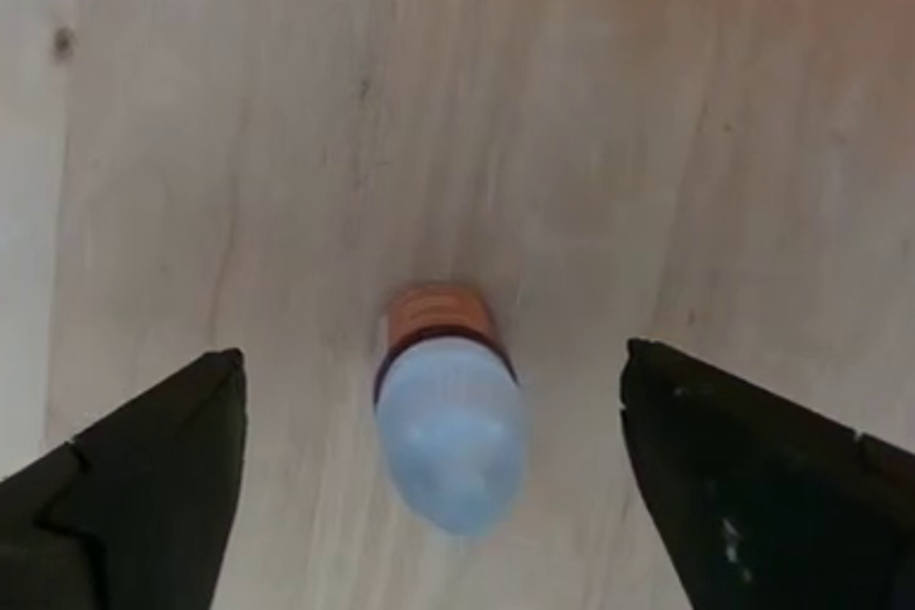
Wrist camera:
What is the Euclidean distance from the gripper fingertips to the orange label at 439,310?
0.8 centimeters
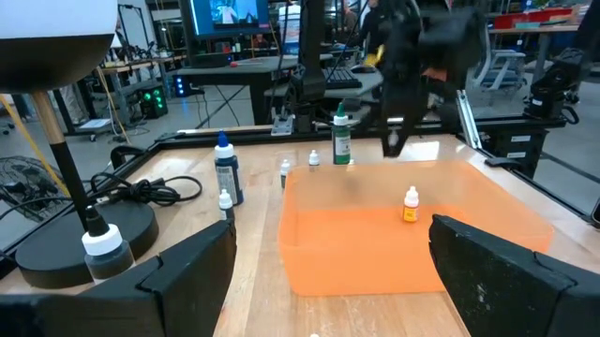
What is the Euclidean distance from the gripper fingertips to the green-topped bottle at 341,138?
43.1 centimeters
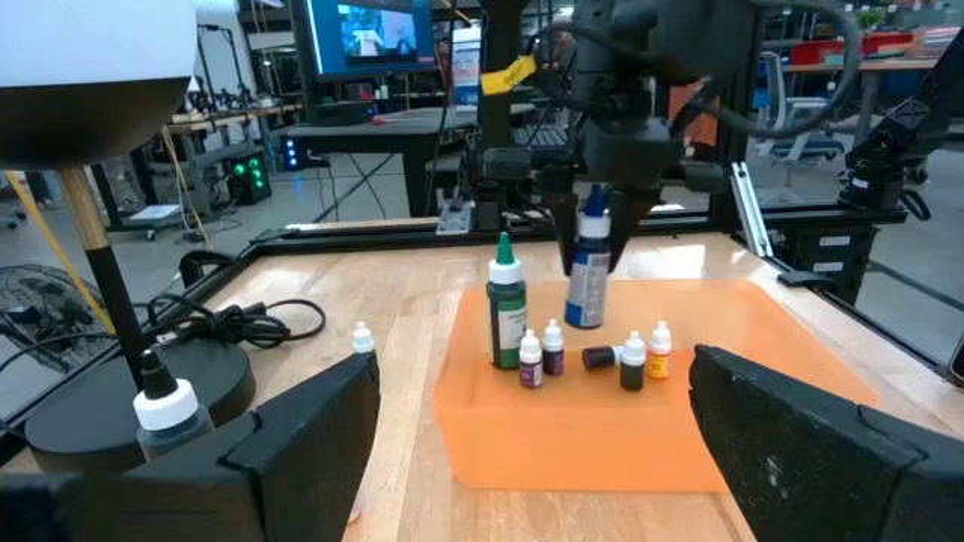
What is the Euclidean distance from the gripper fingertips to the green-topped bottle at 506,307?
29.9 centimeters
